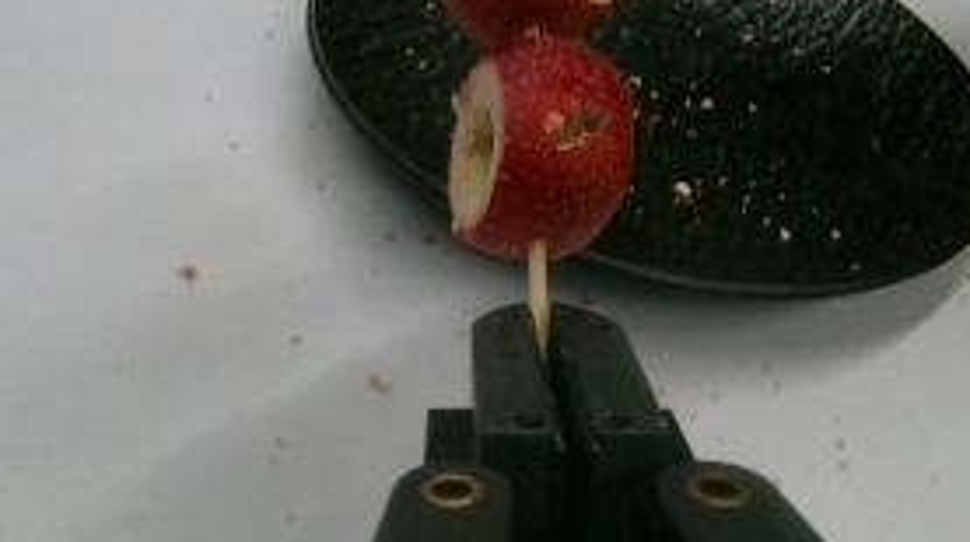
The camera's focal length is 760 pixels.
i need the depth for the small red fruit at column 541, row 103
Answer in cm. The camera is 8.4 centimetres from the small red fruit at column 541, row 103.
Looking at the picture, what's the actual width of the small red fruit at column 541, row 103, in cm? 2.3 centimetres wide.
